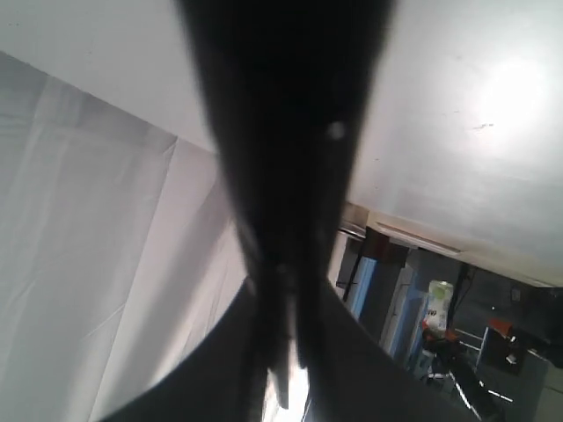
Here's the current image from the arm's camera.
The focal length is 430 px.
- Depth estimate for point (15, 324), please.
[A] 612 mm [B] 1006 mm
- A
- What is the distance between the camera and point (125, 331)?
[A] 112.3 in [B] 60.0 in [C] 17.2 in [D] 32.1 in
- D
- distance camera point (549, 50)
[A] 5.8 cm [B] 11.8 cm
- B
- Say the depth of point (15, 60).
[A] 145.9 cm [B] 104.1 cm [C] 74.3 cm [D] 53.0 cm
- D
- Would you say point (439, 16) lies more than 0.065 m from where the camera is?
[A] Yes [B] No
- A
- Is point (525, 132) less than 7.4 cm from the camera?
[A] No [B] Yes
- A
